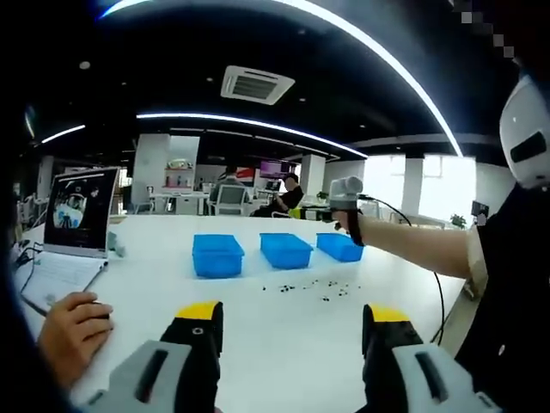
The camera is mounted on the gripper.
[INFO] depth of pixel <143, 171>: 353.7 cm
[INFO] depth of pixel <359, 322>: 25.9 cm
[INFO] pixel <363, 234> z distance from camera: 35.4 cm
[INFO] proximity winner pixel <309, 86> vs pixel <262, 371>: pixel <262, 371>
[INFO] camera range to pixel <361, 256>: 58.4 cm
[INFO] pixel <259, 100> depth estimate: 240.0 cm
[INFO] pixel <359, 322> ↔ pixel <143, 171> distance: 537.1 cm
